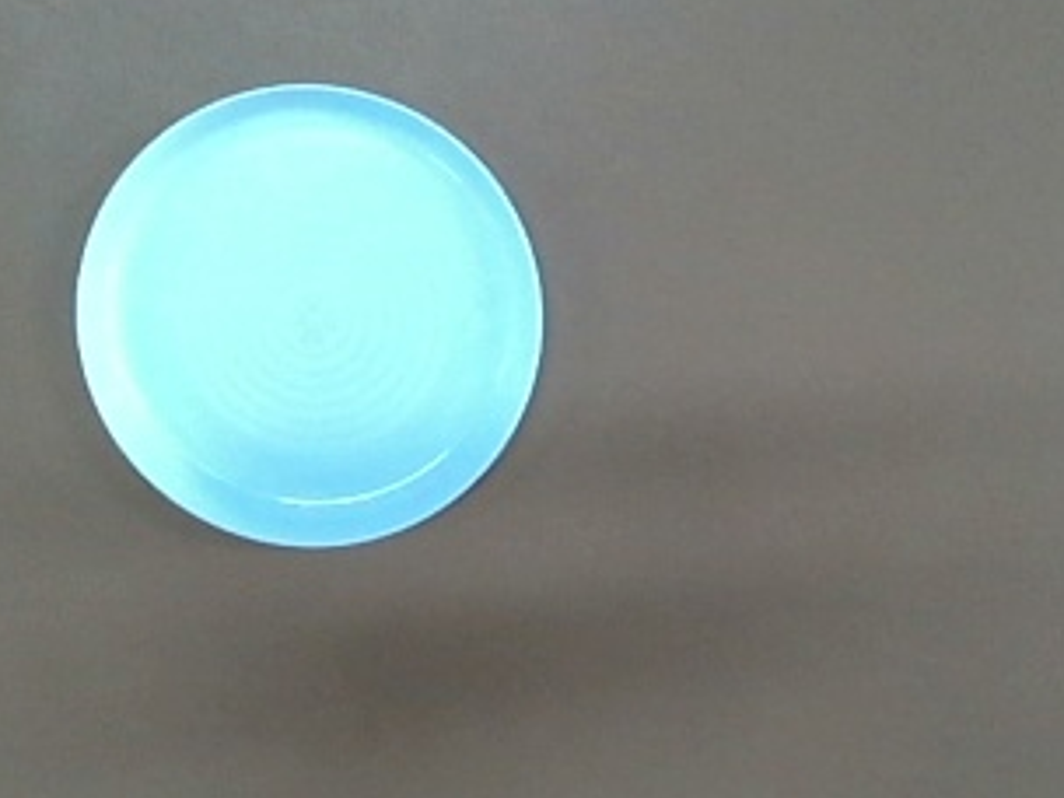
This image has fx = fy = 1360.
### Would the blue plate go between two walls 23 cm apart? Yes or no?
yes

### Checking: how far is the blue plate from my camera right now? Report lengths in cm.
roughly 54.8 cm

